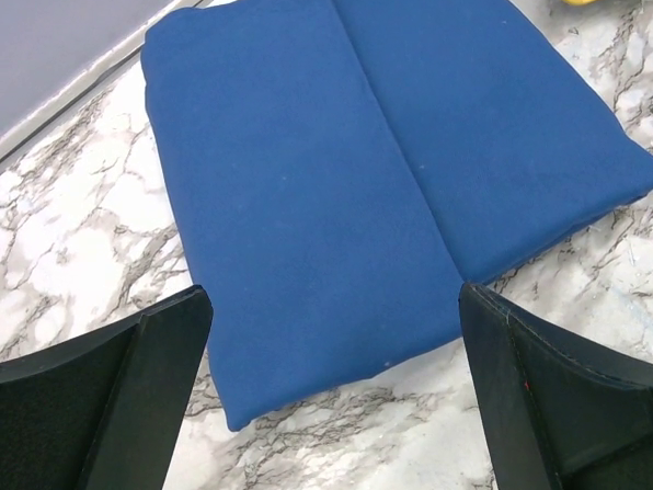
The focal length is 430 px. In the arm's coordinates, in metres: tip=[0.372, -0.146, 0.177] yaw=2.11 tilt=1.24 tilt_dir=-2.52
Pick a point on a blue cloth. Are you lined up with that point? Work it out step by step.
Blue cloth: pixel (376, 139)
Going straight down, the gripper lands at: (377, 331)
Error right in the picture: about 0.003 m
Error up in the picture: about 0.116 m
Picture right, in the arm's axes = (cos(yaw), sin(yaw)) = (cos(2.11), sin(2.11)) = (-0.513, 0.858)
Picture up, in the arm's axes = (-sin(yaw), cos(yaw)) = (-0.858, -0.513)
Move = error right * picture right + error up * picture up = 0.003 * (-0.513, 0.858) + 0.116 * (-0.858, -0.513) = (-0.101, -0.057) m
Target = tip + move = (0.372, -0.146) + (-0.101, -0.057) = (0.271, -0.203) m
Distance to move = sqrt((-0.101)^2 + (-0.057)^2) = 0.116 m
Lined up (within 0.02 m)? 0.116 >= 0.02, so no
